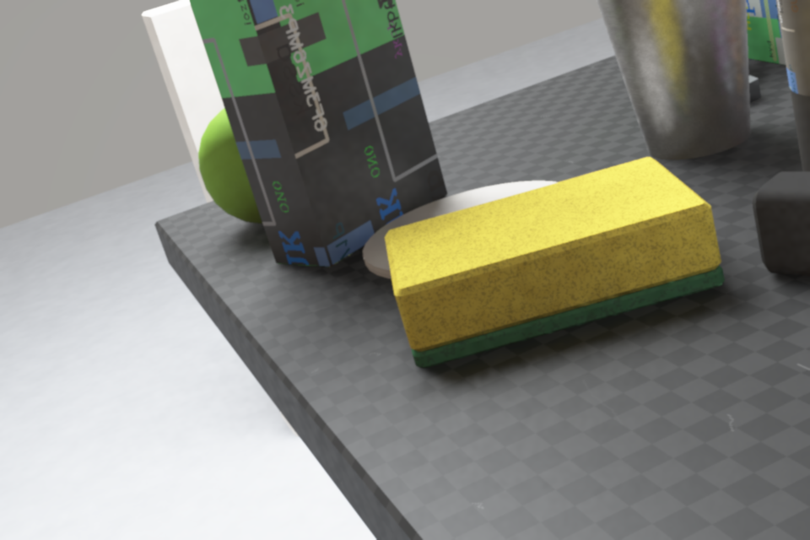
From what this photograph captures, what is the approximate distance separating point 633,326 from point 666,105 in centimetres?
17.3

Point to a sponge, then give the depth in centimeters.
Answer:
[550,260], 37.3 centimeters

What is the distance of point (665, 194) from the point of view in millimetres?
390

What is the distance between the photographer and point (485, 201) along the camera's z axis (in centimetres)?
52.8

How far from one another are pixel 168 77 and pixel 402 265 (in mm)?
1600

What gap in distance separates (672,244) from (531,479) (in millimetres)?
113

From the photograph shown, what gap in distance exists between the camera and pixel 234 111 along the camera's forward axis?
507mm

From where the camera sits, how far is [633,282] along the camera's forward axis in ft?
1.238

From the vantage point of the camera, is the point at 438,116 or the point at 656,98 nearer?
the point at 656,98

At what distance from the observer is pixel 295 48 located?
0.491m

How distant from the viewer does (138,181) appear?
186.18 inches

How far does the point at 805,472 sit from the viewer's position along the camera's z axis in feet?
0.887

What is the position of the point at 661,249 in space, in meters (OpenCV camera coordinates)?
(0.086, -0.007, 0.374)

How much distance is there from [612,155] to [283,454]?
1589mm

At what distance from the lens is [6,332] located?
10.623ft

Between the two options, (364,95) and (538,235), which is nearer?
(538,235)

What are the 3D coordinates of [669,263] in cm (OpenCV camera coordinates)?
(8.9, -0.2, 37.6)
